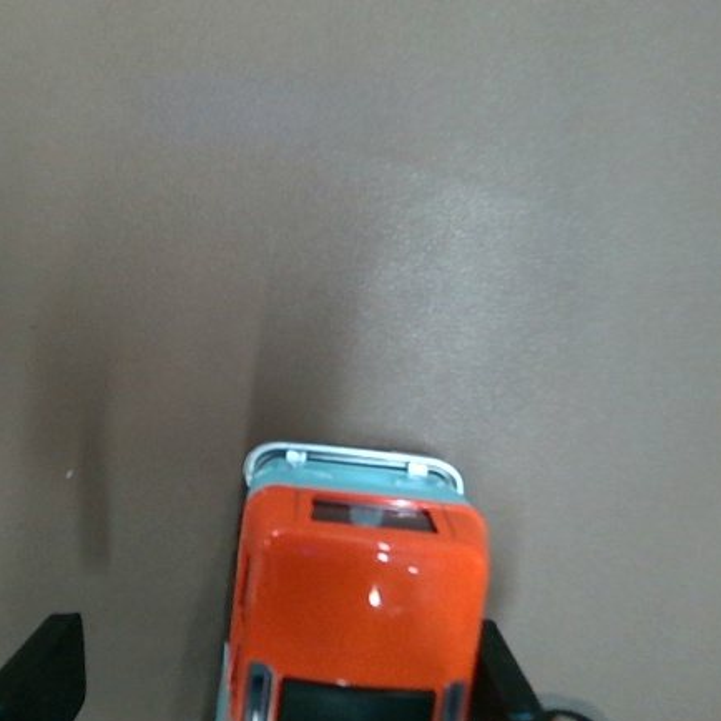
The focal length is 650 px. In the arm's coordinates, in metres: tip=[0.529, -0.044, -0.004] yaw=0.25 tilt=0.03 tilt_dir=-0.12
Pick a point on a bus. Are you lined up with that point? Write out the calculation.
Bus: pixel (354, 665)
Going straight down, the gripper lands at: (279, 635)
Gap right in the image ≈ 0.015 m
Gap up in the image ≈ 0.020 m, after correcting for the viewing angle (in raw pixels, the point is below the landing spot)
Image right, in the arm's axes = (cos(yaw), sin(yaw)) = (cos(0.25), sin(0.25)) = (0.969, 0.247)
Image up, in the arm's axes = (-sin(yaw), cos(yaw)) = (-0.247, 0.969)
Move = gap right × image right + gap up × image up = 0.015 × (0.969, 0.247) + 0.020 × (-0.247, 0.969) = (0.010, 0.023) m
Goal = tip + move = (0.529, -0.044) + (0.010, 0.023) = (0.539, -0.021) m
Length of the move = √(0.010² + 0.023²) = 0.025 m
Lined up (within 0.02 m)? 0.025 ≥ 0.02, so no
